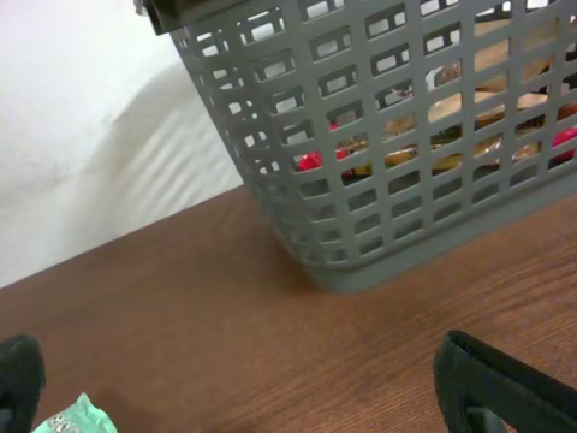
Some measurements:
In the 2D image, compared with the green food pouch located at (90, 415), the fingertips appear higher.
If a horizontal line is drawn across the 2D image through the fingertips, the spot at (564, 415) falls below it.
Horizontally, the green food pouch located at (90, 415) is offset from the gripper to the left.
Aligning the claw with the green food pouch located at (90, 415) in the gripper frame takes 0.122 m to the left and 0.199 m down.
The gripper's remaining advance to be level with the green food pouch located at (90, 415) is 0.132 m.
